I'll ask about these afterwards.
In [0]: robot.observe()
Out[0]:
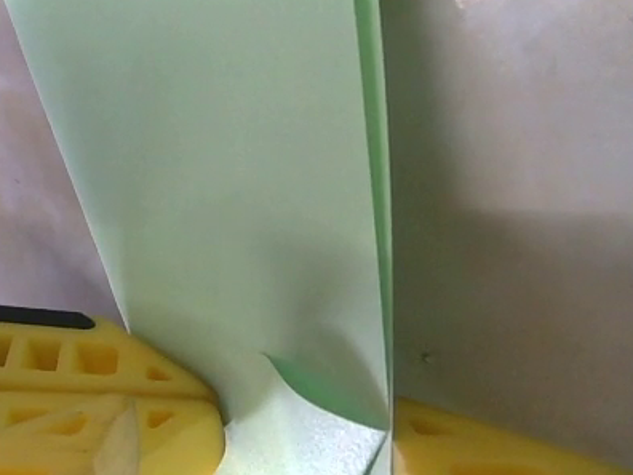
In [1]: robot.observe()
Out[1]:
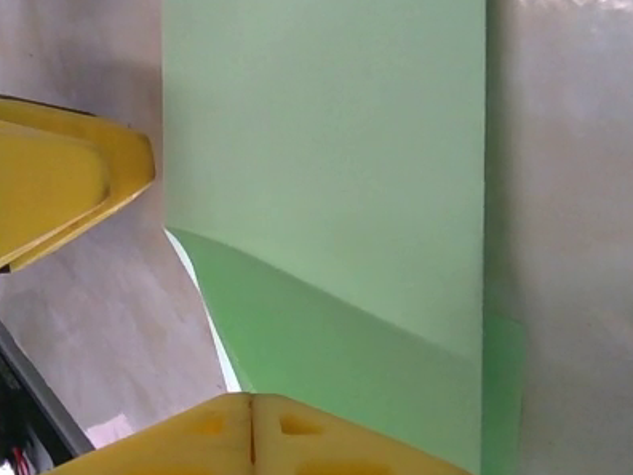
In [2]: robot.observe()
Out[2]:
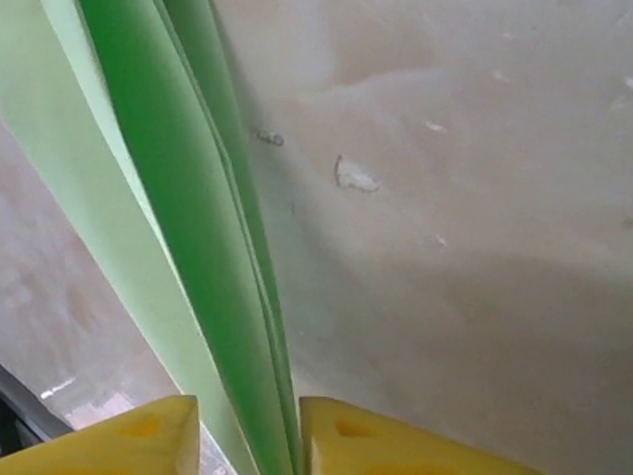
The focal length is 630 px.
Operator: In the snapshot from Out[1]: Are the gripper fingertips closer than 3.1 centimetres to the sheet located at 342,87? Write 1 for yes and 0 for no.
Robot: 0
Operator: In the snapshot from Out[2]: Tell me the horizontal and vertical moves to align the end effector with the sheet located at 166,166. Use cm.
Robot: left: 1.3, up: 3.1
